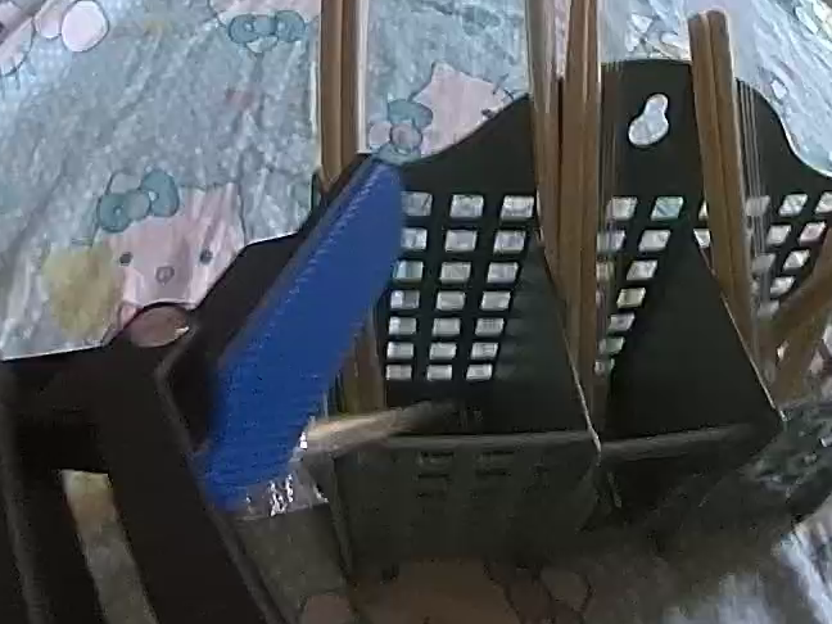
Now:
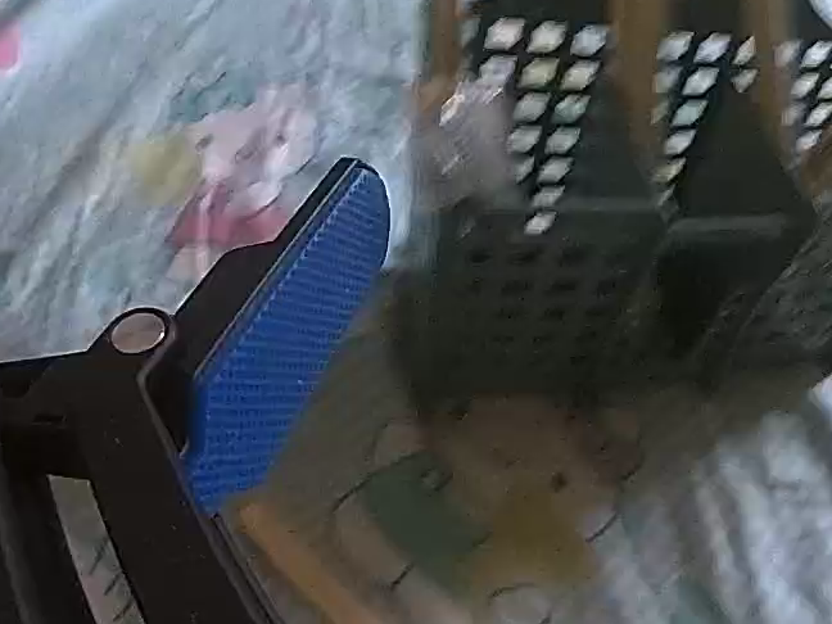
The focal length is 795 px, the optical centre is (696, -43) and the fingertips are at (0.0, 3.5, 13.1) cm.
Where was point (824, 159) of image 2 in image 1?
[799, 313]
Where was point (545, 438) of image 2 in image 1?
[481, 608]
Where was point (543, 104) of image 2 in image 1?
[467, 272]
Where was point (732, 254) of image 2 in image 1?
[682, 451]
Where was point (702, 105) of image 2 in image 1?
[655, 264]
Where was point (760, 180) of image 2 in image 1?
[719, 366]
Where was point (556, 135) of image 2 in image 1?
[483, 305]
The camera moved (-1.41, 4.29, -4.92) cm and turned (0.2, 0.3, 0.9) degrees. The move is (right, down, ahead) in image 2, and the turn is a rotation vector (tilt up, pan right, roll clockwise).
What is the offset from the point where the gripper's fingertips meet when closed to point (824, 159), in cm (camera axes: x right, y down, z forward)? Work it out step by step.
Match in image 1: (799, 313)
Lens distortion: too large to triangulate
Estimated depth ≈ 29.8 cm
Right of the camera ≈ 5.0 cm
Down from the camera ≈ 7.9 cm
From the fingertips = (right, down, depth) − fingertips = (5.0, 7.9, 29.8) − (0.0, 3.5, 13.1) = (5.0, 4.4, 16.7) cm
Between the fingers? no
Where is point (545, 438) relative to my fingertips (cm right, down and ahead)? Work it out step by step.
Match in image 1: (481, 608)
Lens distortion: too large to triangulate
Estimated depth ≈ 22.8 cm
Right of the camera ≈ -5.1 cm
Down from the camera ≈ 16.2 cm
From the fingertips = (right, down, depth) − fingertips = (-5.1, 16.2, 22.8) − (0.0, 3.5, 13.1) = (-5.1, 12.7, 9.7) cm
Between the fingers? no
